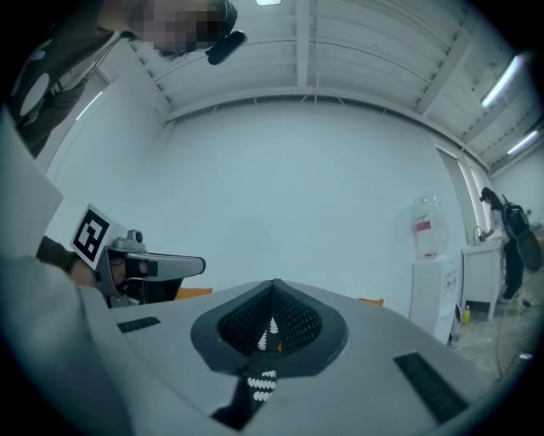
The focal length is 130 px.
What is the depth value of the spot at x=325, y=221?
Answer: 872 millimetres
So how far away from us is the spot at x=283, y=158 in this picture?
Answer: 1034 millimetres
If I'm looking through this camera, how far away is the spot at x=244, y=111?
Answer: 1275 millimetres
Estimate how far from the lens the spot at x=375, y=126 is.
Answer: 1074 millimetres
Guess how far the spot at x=314, y=208 is from the lens.
Answer: 904 millimetres
